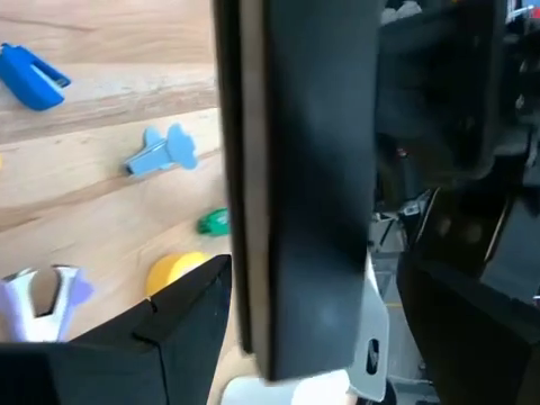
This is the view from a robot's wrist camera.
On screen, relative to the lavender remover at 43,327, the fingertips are higher.
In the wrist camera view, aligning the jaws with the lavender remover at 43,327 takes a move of 0.144 m left and 0.081 m down.
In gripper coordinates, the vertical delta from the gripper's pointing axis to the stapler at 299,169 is 0.031 m up.
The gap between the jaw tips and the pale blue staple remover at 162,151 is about 0.202 m.
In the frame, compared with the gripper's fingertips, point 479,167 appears higher.
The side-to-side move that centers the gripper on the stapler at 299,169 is 0.005 m left.
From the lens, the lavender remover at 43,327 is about 0.204 m away.
